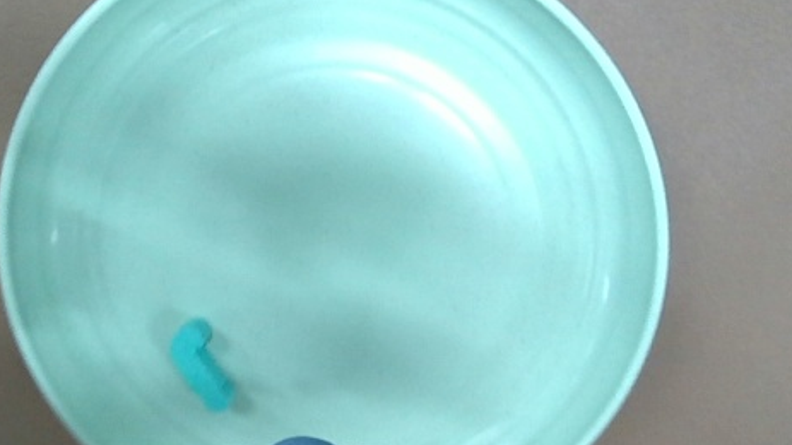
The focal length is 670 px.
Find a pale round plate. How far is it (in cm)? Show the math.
Pixel: (327, 136)
Opposite edges: (1, 194), (666, 242)
Size in the image = √((666 - 1)² + (242 - 194)²) = 667 px
Actual size ≈ 19.4 cm
Depth = focal length · actual size / size in the image = 670 · 19.4 / 667 = 19.5 cm
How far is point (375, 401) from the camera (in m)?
0.228
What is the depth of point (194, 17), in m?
0.189
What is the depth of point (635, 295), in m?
0.198
